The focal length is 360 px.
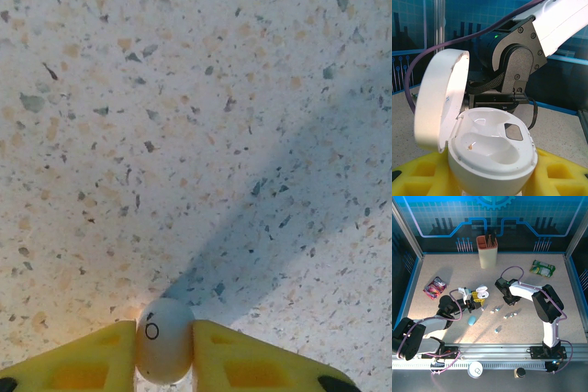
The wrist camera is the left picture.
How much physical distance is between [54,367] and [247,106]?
0.07 meters

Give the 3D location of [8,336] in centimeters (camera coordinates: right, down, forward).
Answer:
(-4.5, 3.4, 8.2)

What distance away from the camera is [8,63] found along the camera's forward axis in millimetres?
67

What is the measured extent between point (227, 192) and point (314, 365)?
0.05 m

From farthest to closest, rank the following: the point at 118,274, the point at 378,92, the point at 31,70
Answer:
the point at 378,92
the point at 118,274
the point at 31,70

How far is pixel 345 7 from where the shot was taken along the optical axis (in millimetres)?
99

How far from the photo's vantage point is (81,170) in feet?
0.26

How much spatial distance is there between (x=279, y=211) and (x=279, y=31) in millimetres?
49

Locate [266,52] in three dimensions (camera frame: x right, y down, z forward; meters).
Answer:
(0.017, -0.036, 0.092)

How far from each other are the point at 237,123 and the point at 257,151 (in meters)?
0.01

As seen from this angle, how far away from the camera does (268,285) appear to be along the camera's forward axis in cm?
11.6

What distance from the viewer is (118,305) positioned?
93mm

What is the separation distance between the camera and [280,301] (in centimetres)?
12.1

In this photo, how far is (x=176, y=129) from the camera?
0.09 m

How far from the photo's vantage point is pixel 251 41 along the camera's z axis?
89 millimetres

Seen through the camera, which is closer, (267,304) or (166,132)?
(166,132)

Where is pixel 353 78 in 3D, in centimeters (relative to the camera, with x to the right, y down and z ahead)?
(4.5, -3.3, 10.7)

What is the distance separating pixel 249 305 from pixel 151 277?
0.04 meters

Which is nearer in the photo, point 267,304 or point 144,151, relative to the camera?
point 144,151

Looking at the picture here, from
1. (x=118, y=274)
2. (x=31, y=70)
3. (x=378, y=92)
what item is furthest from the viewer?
(x=378, y=92)

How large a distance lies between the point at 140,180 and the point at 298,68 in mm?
51

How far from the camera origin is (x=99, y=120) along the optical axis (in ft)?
0.26

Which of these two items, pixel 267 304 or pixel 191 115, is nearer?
pixel 191 115
